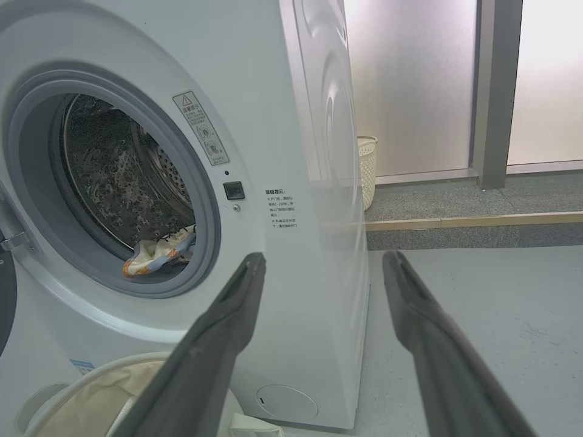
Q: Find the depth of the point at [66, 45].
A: ~0.350 meters
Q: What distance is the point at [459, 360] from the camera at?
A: ~0.064 meters
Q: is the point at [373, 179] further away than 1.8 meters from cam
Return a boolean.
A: false
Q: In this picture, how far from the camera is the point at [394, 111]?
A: ~1.227 meters
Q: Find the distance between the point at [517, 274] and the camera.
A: ~0.815 meters
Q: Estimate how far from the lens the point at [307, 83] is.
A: ~0.318 meters
